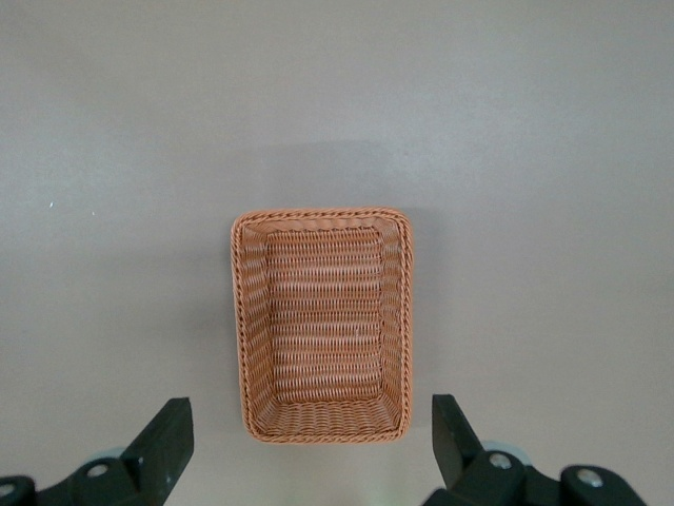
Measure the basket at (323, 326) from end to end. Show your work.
Physical size ≈ 34.1 cm
Edge pixels: (321, 209), (324, 442)
Size in the image = √((324 - 321)² + (442 - 209)²) = 233 px
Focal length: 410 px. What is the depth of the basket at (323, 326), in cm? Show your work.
Distance from the camera = focal length × physical size / size in the image = 410 × 34.1 / 233 = 60.0 cm
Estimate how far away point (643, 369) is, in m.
0.622
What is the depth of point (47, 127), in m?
0.598
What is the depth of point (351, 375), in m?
0.641
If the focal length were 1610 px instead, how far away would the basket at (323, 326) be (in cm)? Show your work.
Distance from the camera = focal length × physical size / size in the image = 1610 × 34.1 / 233 = 235.6 cm
